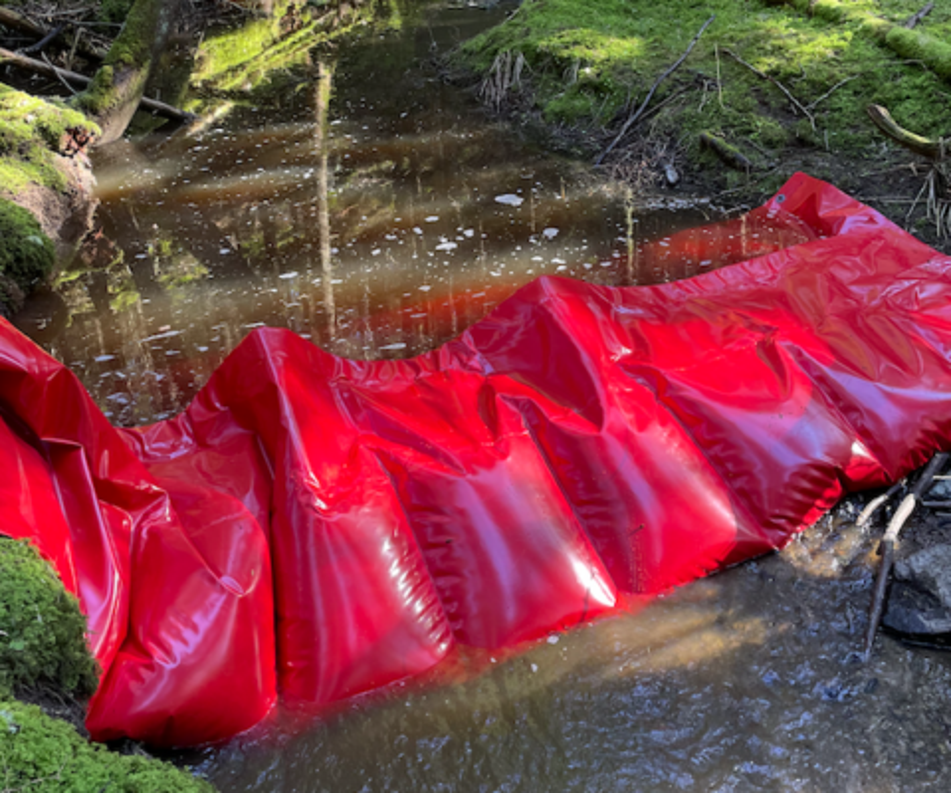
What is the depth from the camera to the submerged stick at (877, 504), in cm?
250.2
